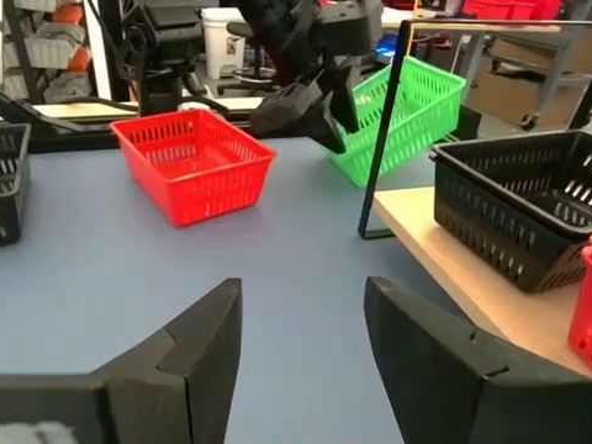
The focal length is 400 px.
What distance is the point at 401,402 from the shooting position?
0.09 m

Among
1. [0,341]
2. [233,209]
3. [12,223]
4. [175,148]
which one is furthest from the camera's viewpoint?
[175,148]

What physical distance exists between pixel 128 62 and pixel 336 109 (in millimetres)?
251

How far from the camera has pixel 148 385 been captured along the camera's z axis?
4.2 cm

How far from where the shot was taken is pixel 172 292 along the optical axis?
0.29m

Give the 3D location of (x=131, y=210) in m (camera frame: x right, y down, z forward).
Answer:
(-0.160, -0.011, 0.375)

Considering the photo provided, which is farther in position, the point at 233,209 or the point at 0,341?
the point at 233,209

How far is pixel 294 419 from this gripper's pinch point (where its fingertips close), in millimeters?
142

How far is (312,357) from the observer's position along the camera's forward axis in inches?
10.09

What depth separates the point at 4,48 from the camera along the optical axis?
1945 millimetres

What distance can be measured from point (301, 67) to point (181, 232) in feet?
0.62

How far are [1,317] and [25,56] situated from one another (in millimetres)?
2370

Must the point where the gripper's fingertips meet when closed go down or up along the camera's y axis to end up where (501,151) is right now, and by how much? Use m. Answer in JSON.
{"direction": "up", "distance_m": 0.074}

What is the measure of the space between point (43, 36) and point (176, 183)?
2427 mm

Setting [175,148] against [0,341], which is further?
[175,148]

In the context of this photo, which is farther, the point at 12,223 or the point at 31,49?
the point at 31,49

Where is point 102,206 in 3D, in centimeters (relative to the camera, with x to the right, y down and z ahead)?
(-18.9, -1.5, 37.6)

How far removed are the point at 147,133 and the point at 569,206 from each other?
1.345 ft

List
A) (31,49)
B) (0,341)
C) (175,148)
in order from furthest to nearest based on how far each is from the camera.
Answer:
(31,49) → (175,148) → (0,341)

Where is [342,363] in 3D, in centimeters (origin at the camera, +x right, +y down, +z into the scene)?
(2.9, 9.0, 25.5)

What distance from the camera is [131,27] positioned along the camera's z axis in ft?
1.40

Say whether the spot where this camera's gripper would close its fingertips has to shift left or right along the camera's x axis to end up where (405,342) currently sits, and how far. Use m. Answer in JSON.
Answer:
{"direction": "right", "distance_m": 0.021}

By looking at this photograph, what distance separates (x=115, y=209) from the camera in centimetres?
37.4

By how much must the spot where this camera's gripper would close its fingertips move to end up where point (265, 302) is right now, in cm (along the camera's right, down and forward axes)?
(-2.4, 4.0, 18.2)

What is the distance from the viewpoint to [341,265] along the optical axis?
1.106 feet

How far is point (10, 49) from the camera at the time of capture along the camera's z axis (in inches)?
77.57

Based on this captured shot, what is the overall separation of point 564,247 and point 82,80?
2769mm
